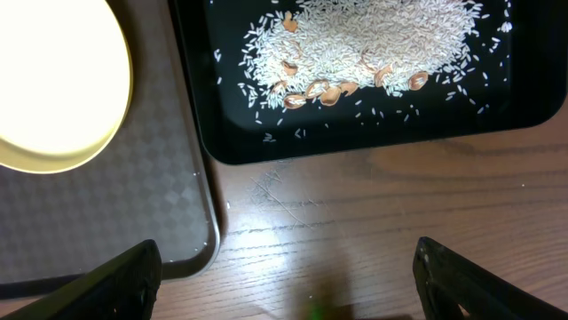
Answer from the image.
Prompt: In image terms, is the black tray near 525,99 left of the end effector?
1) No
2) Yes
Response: 1)

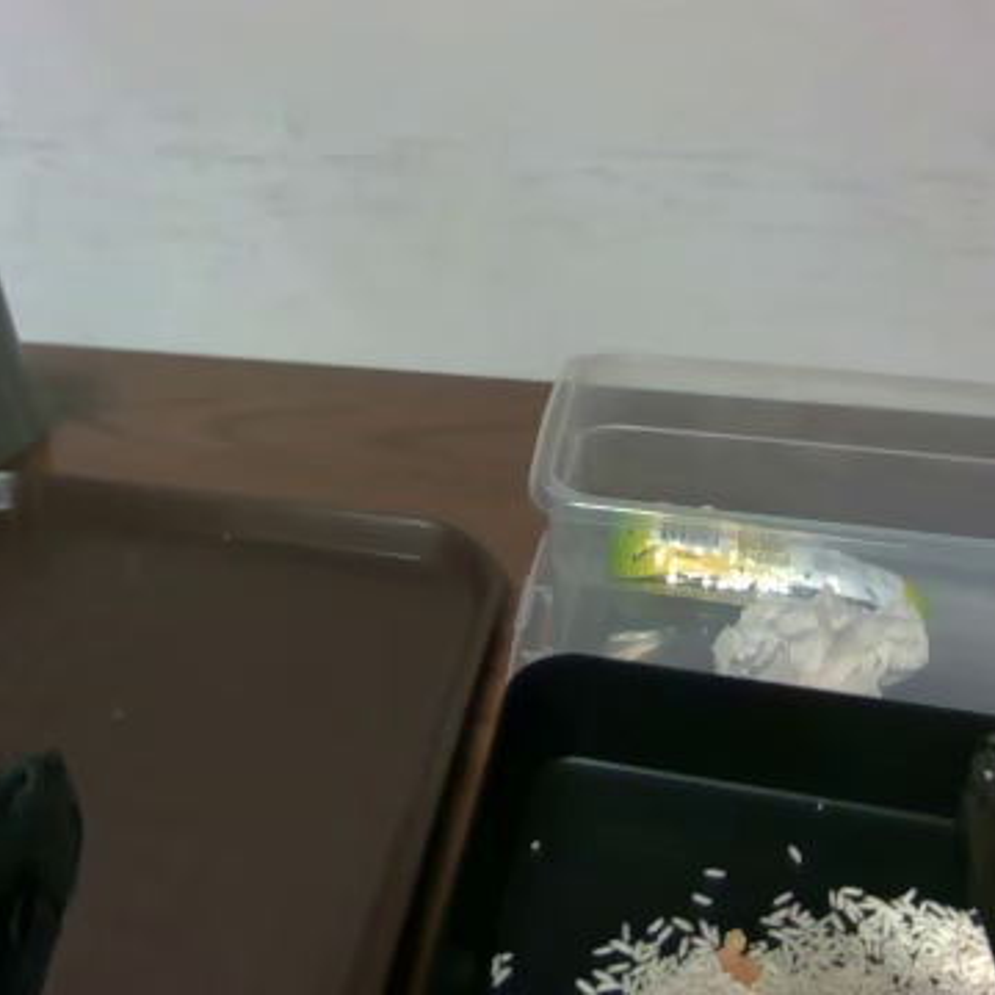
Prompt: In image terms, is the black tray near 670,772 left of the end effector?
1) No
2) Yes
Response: 1)

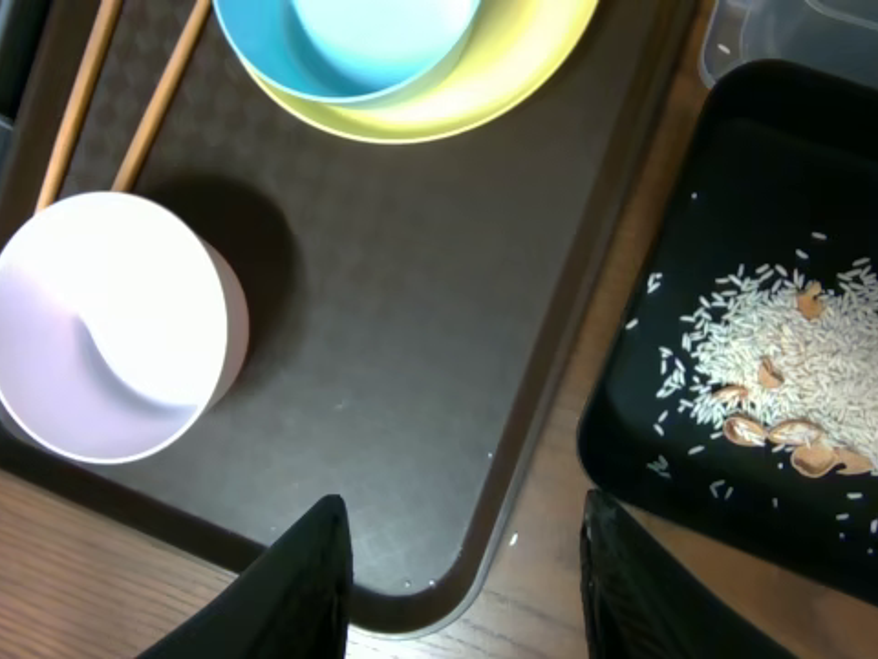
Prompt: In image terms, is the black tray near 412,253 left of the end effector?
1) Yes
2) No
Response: 1)

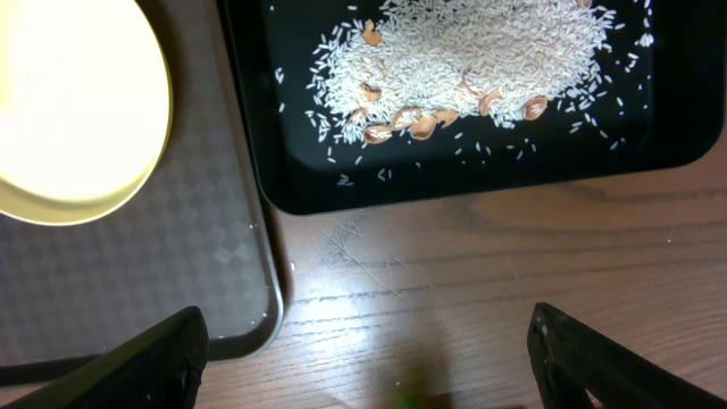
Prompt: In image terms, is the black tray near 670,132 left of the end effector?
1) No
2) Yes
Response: 1)

